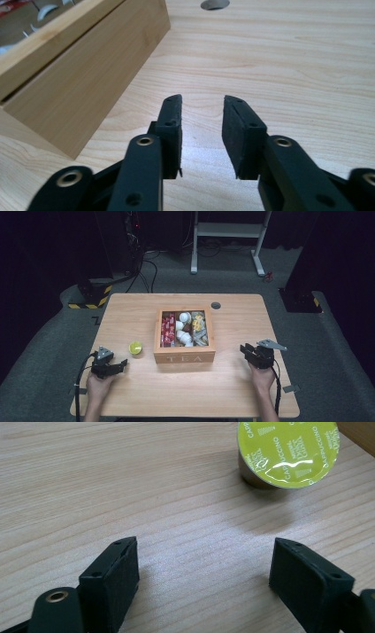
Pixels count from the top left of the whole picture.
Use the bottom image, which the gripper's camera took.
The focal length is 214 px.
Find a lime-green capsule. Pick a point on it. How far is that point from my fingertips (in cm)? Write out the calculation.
Where the fingertips would meet: at (202, 554), depth ≈ 11.4 cm
Lime-green capsule: at (287, 452), depth ≈ 10.8 cm
Forward = object depth - fingertip depth = 10.8 - 11.4 = -0.6 cm
Right of the fingertips ≈ 4.3 cm
Down from the fingertips ≈ -5.2 cm
Straight-line distance = √(forward² + right² + down²) = √((-0.6)² + 4.3² + (-5.2)²) = 6.8 cm
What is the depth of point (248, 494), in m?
0.136
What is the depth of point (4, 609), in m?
0.100
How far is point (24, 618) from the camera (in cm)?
9.8
